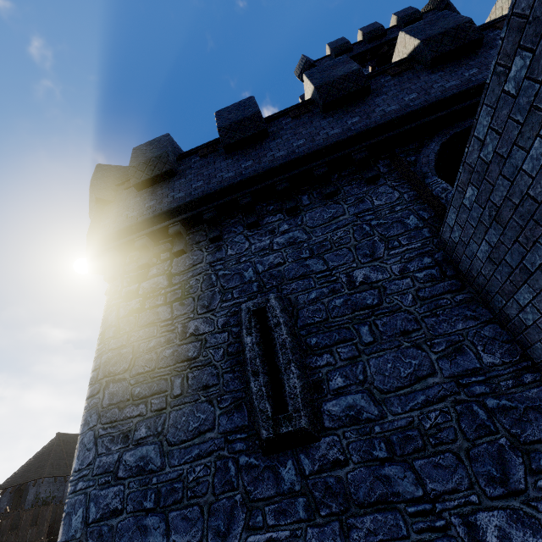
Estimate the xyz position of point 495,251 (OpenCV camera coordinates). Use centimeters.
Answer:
(298, -26, 359)

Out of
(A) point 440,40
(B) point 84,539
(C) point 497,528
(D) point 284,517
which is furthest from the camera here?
(A) point 440,40

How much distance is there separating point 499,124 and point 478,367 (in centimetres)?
310

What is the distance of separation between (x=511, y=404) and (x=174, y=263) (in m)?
6.75

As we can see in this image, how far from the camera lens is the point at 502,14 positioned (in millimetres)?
7996

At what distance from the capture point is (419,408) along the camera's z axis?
12.3 ft

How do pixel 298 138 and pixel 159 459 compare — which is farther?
pixel 298 138

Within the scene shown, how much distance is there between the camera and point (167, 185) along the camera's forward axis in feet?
26.4

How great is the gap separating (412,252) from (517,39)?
3.20m

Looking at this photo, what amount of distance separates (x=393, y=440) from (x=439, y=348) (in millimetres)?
1495

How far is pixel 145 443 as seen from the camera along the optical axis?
4.60m

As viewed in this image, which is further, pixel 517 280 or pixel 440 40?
pixel 440 40

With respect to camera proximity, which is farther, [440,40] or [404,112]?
[440,40]

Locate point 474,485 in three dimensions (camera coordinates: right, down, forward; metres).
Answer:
(2.40, 2.53, 3.20)

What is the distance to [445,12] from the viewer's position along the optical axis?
25.4ft

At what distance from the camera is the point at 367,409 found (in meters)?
3.93

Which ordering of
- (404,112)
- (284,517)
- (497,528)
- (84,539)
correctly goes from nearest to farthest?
(497,528) → (284,517) → (84,539) → (404,112)

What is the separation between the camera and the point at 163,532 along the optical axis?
3844 mm

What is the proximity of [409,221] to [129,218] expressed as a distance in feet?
23.6

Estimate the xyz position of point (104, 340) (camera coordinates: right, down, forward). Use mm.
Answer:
(-3771, 1583, 6141)

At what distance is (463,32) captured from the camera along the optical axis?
23.2 ft

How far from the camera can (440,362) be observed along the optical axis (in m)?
3.98

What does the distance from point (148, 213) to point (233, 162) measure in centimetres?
278
